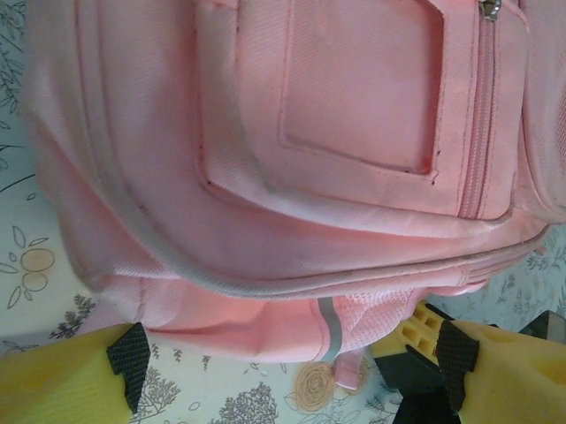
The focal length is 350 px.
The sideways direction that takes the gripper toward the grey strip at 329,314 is right.
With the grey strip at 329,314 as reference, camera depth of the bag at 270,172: closer.
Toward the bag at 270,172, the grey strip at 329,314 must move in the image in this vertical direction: up.
